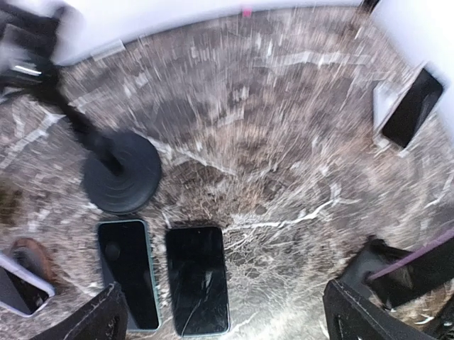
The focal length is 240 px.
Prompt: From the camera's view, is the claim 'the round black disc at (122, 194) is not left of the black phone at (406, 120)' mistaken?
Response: yes

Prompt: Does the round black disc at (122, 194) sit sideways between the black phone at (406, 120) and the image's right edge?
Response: no

